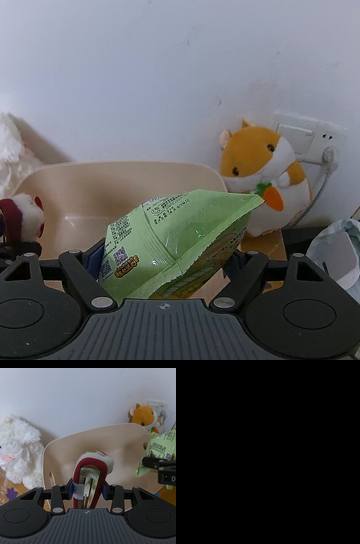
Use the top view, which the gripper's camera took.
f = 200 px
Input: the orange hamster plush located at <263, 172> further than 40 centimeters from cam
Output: No.
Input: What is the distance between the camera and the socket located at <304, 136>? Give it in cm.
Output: 29.8 centimeters.
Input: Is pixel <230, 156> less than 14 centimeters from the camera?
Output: No.
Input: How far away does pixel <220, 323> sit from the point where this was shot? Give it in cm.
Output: 4.6 centimeters.
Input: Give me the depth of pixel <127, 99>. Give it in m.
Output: 0.279 meters.
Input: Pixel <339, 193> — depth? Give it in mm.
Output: 387 millimeters.
